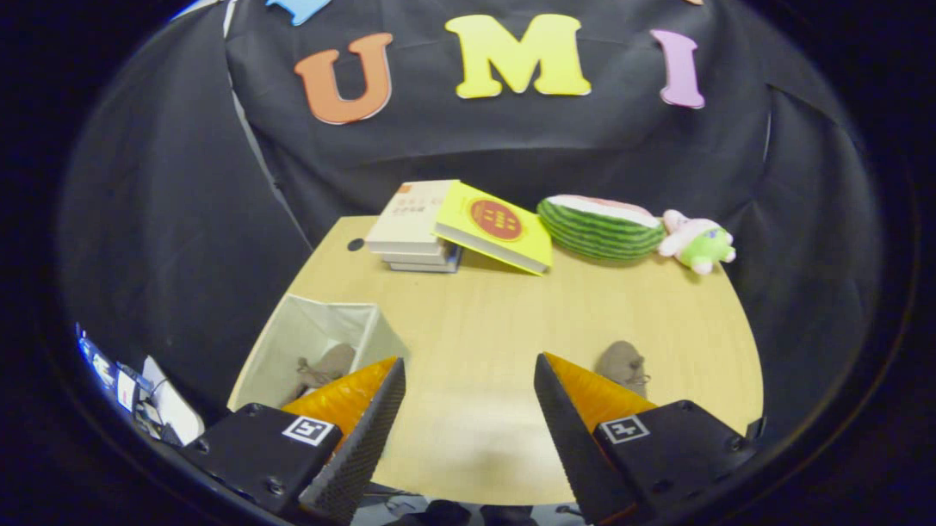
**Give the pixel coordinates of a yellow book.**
(494,226)

